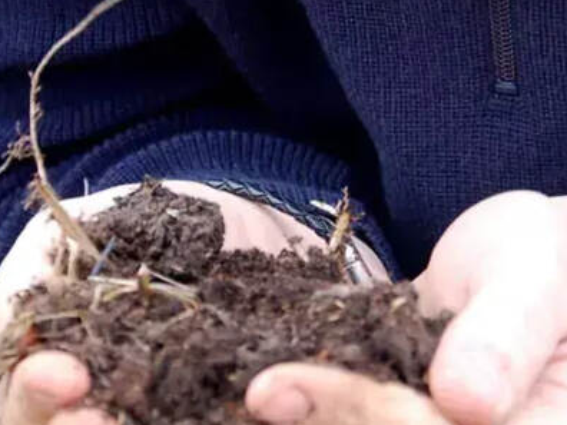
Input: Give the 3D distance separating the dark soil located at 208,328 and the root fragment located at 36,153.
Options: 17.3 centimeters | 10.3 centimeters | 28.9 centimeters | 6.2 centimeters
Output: 10.3 centimeters
